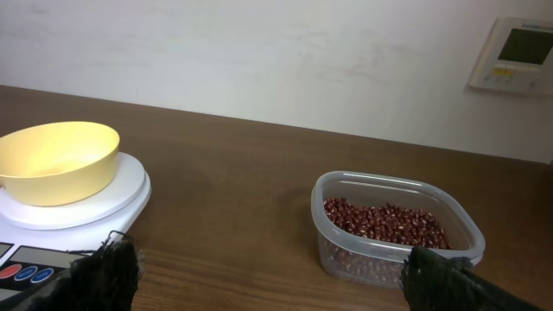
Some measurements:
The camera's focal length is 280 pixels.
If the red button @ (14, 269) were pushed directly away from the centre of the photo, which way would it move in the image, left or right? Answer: Left.
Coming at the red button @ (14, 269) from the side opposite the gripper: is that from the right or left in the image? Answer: Left.
